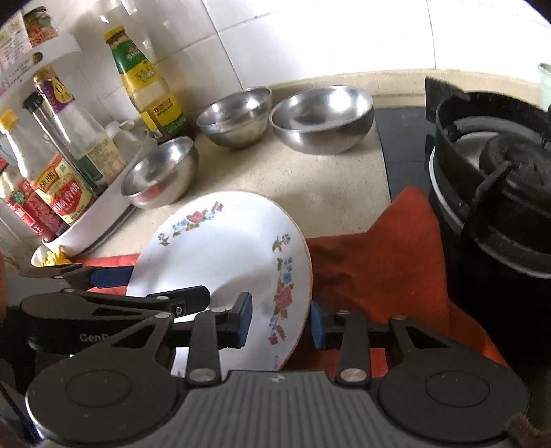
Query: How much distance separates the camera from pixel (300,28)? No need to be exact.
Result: Roughly 29 centimetres
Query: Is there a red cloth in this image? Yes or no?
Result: Yes
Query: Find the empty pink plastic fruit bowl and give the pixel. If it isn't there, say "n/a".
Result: n/a
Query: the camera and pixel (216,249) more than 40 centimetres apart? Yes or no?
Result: No
